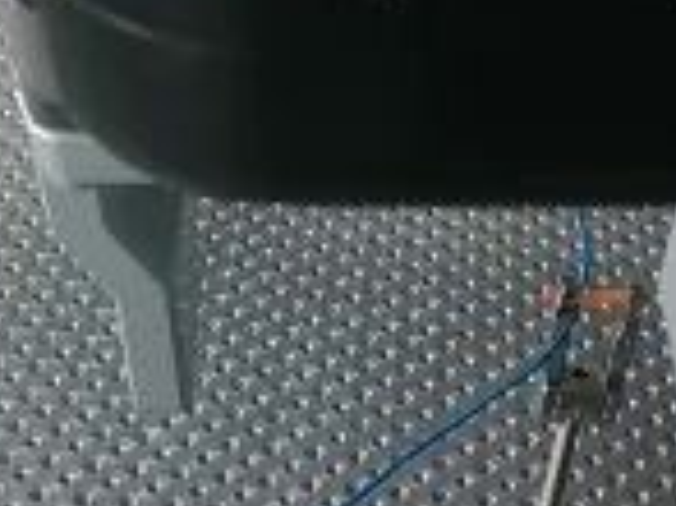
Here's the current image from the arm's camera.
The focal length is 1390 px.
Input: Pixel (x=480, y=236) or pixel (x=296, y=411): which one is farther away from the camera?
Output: Pixel (x=480, y=236).
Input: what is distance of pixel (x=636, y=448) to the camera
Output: About 657 mm.
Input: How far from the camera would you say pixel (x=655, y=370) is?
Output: About 697 mm.
